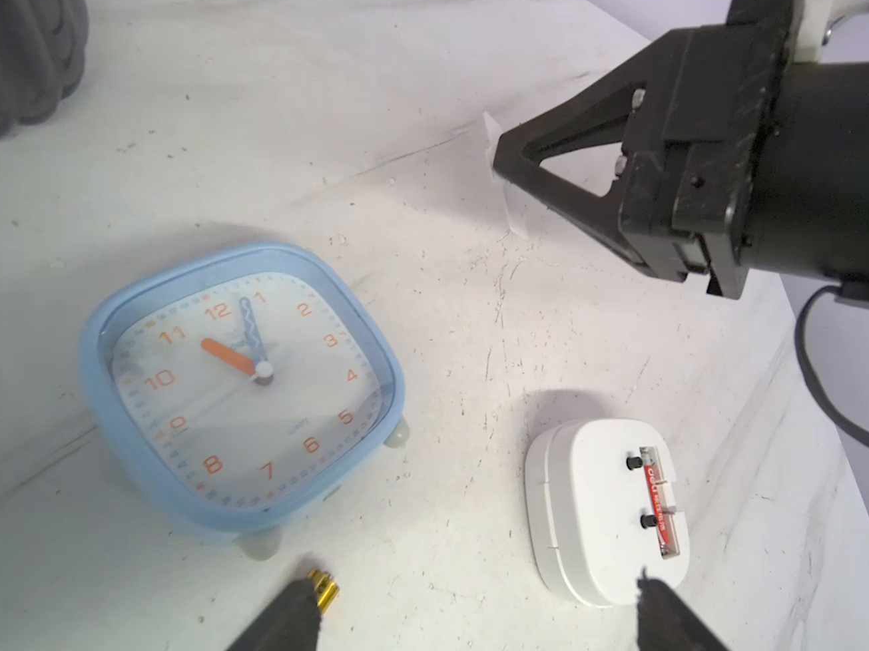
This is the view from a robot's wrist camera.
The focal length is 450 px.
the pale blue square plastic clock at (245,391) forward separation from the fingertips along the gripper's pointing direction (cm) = 7.4
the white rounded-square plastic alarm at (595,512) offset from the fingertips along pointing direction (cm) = 10.7
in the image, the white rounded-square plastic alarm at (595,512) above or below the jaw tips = above
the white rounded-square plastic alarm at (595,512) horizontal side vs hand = right
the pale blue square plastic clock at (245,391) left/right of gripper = left
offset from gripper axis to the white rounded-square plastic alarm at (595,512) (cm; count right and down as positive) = 5.8, 8.4
